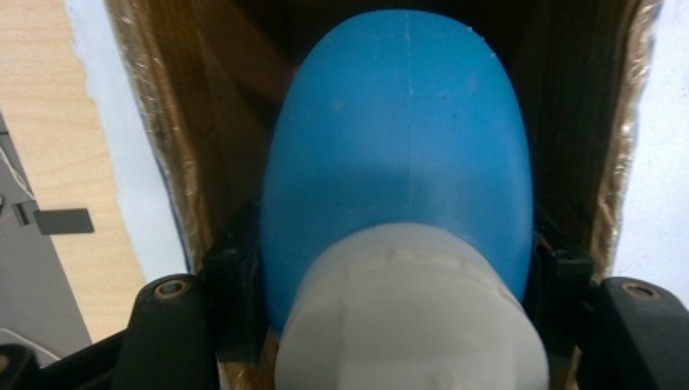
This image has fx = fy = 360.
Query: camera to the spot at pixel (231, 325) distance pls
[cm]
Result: 7.2 cm
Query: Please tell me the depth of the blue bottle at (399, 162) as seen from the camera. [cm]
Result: 6.7 cm
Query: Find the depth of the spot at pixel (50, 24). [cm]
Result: 23.2 cm
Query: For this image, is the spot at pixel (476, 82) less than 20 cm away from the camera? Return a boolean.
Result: true
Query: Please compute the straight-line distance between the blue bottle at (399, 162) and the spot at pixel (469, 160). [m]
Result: 0.014 m
